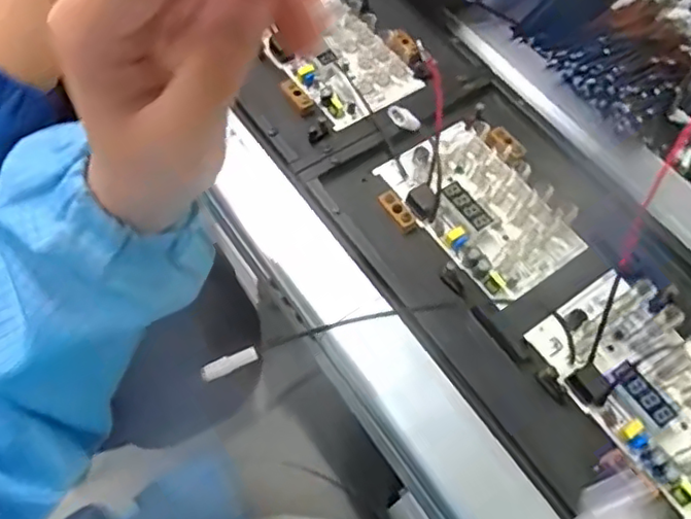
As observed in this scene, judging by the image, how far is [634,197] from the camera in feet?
1.55

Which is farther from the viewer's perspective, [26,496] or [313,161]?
[313,161]

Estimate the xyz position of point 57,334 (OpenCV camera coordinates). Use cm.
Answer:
(-11.9, 3.0, 25.6)

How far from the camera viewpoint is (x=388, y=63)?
1.674 ft

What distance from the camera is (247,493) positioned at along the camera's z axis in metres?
0.53

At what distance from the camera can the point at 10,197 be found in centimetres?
24.8

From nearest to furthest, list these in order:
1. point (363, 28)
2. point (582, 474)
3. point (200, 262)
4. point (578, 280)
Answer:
1. point (200, 262)
2. point (582, 474)
3. point (578, 280)
4. point (363, 28)

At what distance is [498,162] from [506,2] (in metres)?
0.22

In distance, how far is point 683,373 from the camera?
15.88 inches

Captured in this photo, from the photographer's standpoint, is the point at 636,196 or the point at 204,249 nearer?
the point at 204,249

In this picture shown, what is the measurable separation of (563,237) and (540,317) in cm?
6.6

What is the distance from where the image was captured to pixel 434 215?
0.44 metres

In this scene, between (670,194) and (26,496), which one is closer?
(26,496)

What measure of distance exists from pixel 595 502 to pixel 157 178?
314 mm

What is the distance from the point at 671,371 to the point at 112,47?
15.06 inches

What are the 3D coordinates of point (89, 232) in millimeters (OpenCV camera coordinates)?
(-97, -10, 232)

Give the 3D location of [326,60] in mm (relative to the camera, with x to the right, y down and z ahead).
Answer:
(-15, -163, 499)

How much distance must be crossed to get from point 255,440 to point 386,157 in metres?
0.27

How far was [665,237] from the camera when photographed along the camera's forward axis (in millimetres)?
457

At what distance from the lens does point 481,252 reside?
16.77 inches

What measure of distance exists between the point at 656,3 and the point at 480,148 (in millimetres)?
277

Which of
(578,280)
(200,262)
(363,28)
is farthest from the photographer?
(363,28)

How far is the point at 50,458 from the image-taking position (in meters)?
0.31
